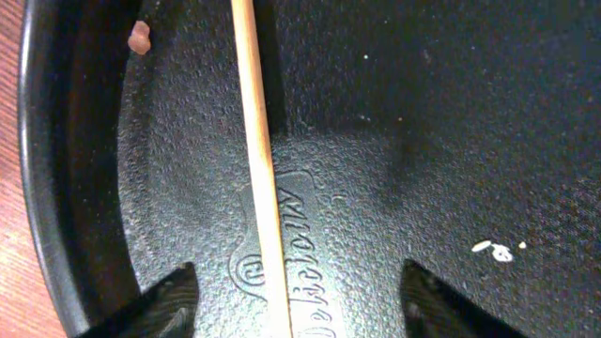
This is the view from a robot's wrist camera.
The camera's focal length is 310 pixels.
Prompt: How far does the arm still need to advance before the fingertips are even with the shallow black tray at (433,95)? In millimeters, please. Roughly is fine. Number only.
Response: 33

Prompt: How far must I translate sideways so my jaws align with the shallow black tray? In millimeters, please. Roughly is fine. Number only. Positive means right.
Response: 45

Prompt: Is moving up or moving down in the wrist cam view what aims the gripper at the shallow black tray?
Response: up

